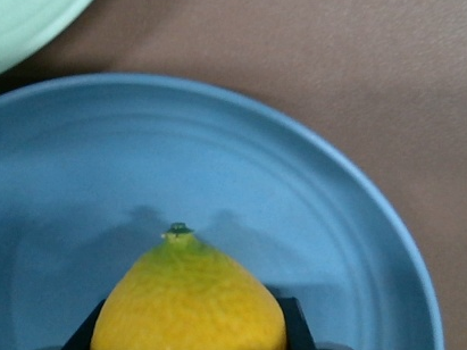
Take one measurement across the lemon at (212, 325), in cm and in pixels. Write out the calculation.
Real size ≈ 5.1 cm
Edge pixels: (96, 325), (284, 325)
Size in the image = 284 − 96 = 188 px
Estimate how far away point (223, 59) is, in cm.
14.3
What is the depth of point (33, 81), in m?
0.15
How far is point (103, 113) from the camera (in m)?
0.13
